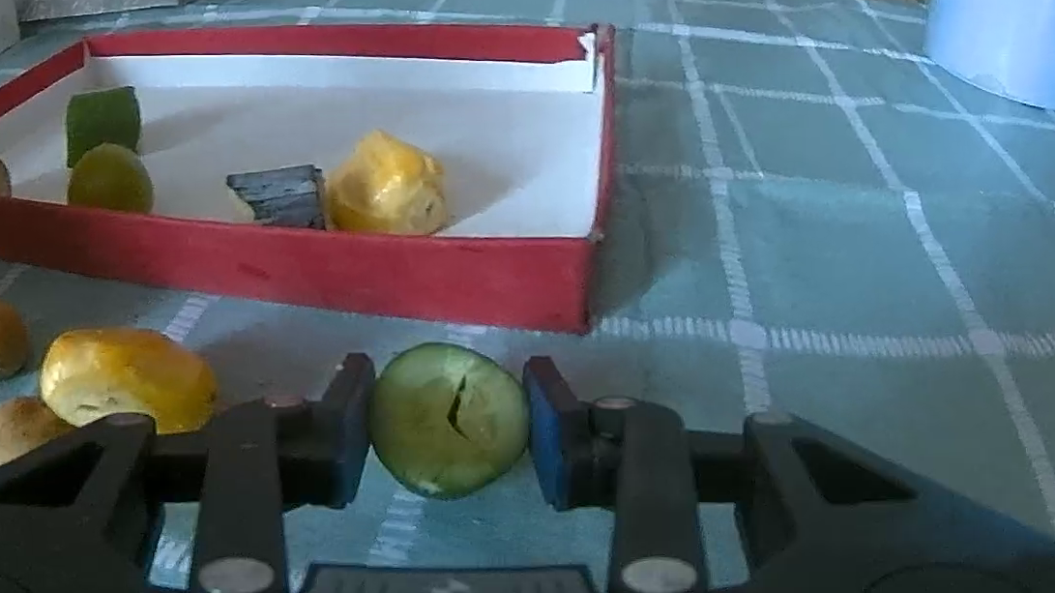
Using a depth slice that isolates whichever of the green fruit near (450,417) and the blue kettle is nearer, would the slice contain the blue kettle? -> no
Sweeping the blue kettle farther from the green fruit near (450,417): fingers go on which side of the blue kettle, left or right, in the camera view? -> left
To set a cup down as far from the blue kettle as possible, which side of the image should it go on, left or right? -> left
If the photo were rotated 90 degrees clockwise, which would be further left: the green fruit near (450,417) or the blue kettle? -> the green fruit
With pixel rows counted downward from the top edge, which has the larger row number, the blue kettle or the green fruit near (450,417)? -> the green fruit
